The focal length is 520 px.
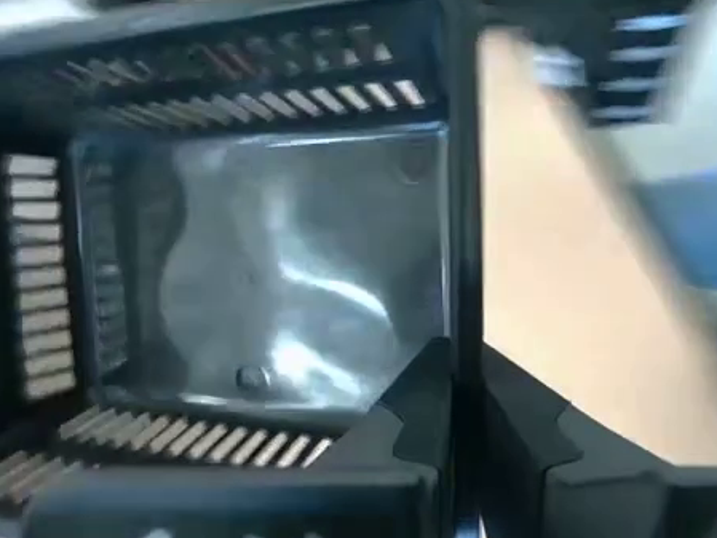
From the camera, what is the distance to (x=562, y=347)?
1.102 ft

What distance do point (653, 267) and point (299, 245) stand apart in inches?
11.38

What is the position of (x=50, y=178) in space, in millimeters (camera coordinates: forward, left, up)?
(225, 126, 38)

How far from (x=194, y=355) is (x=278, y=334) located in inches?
1.54

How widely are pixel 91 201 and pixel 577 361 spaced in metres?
0.29

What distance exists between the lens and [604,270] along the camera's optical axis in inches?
14.27

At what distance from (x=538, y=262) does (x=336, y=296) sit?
0.755 ft

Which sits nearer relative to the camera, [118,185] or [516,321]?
[118,185]

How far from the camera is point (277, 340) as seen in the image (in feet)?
0.66

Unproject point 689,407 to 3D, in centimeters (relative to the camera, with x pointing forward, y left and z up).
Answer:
(30.5, -20.9, -8.8)

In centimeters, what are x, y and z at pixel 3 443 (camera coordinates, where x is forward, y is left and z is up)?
(19.8, 12.7, -6.3)

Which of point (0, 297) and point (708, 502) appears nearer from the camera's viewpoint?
point (708, 502)

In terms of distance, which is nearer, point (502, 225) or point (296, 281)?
point (296, 281)

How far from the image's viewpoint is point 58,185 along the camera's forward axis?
0.748 ft

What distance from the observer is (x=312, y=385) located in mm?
195

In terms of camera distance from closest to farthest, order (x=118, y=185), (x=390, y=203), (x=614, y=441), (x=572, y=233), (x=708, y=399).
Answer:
(x=614, y=441) < (x=390, y=203) < (x=118, y=185) < (x=708, y=399) < (x=572, y=233)

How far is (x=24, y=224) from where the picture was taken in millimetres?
218

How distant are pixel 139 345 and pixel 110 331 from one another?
0.047ft

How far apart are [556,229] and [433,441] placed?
357 millimetres

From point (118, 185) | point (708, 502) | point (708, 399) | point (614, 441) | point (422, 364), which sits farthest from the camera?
point (708, 399)

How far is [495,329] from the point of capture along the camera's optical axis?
34.7 centimetres

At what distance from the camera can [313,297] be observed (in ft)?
0.64

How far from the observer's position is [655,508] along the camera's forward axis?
35 millimetres
